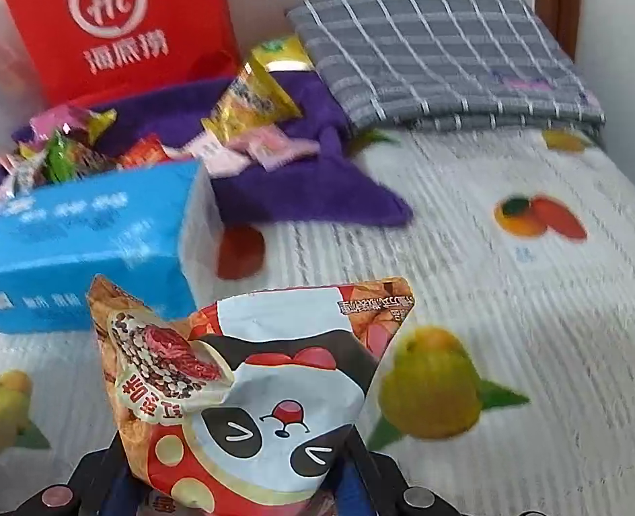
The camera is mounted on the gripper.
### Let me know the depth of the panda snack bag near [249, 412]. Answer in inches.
3.0

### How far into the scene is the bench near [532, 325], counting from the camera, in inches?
8.3

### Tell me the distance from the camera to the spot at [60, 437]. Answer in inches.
6.6

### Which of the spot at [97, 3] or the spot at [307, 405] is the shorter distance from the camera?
spot at [307, 405]

